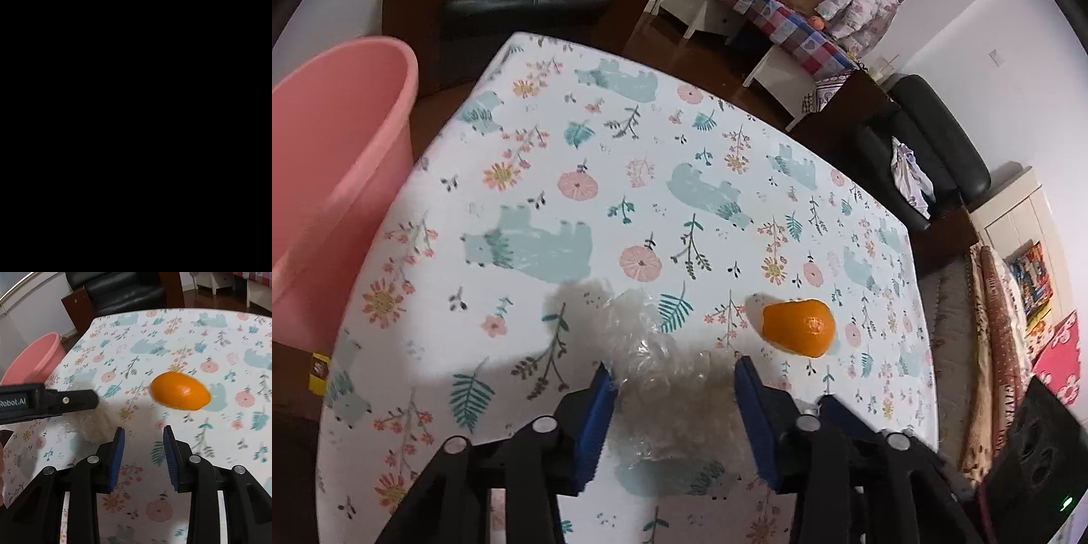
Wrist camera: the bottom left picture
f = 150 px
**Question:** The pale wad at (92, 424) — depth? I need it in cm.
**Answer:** 17.2cm

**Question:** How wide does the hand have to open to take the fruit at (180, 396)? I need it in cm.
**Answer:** 3.7cm

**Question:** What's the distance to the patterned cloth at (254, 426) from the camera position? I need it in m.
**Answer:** 0.118m

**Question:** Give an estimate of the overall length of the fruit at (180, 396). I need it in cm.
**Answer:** 6.6cm

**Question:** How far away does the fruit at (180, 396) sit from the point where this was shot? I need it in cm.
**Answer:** 14.5cm

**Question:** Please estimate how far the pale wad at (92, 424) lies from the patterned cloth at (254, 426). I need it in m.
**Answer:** 0.178m

